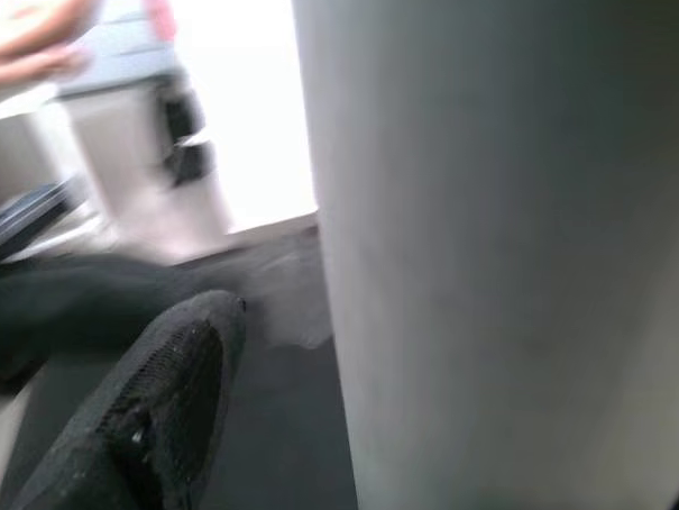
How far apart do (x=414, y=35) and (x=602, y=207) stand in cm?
3.0

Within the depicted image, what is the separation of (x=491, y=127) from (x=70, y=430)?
6.7cm

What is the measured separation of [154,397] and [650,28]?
0.077m

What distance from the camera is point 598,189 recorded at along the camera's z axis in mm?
40

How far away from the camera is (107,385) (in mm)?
65

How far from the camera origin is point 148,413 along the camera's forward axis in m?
0.062

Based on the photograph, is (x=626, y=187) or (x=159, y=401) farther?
(x=159, y=401)

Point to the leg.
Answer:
(505, 253)

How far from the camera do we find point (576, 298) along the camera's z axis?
4.4cm

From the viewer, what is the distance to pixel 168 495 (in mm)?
64

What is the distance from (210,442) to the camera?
7.4 centimetres

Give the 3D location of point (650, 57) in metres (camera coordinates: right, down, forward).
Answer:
(0.036, -0.023, 0.053)

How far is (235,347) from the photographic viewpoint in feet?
0.291

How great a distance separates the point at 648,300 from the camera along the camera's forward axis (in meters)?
0.043

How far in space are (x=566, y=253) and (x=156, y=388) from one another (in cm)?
5.5

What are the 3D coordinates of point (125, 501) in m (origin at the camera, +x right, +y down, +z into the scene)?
(-0.028, 0.032, 0.060)

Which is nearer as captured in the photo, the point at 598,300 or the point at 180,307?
the point at 598,300

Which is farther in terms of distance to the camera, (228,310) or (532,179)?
(228,310)
